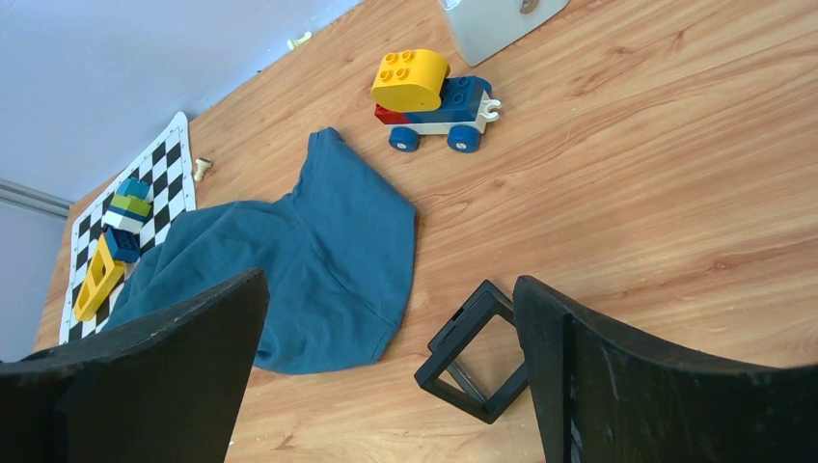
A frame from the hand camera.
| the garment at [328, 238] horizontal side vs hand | left |
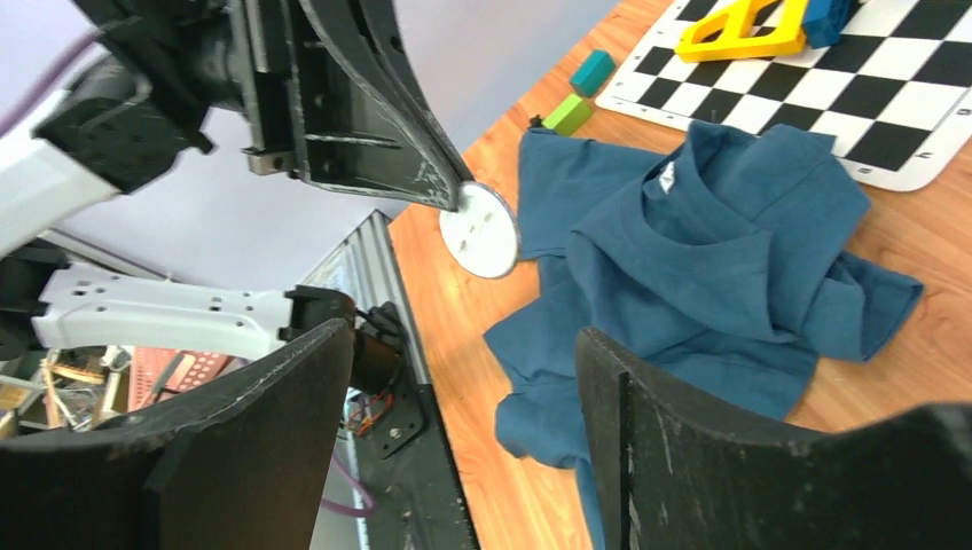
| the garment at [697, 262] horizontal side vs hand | right |
